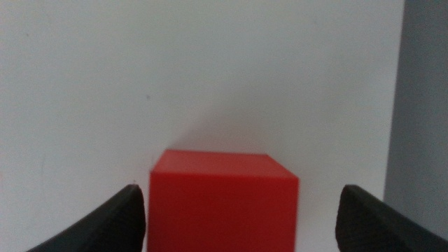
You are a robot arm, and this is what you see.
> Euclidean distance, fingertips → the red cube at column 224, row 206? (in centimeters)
Approximately 1.1 centimeters.
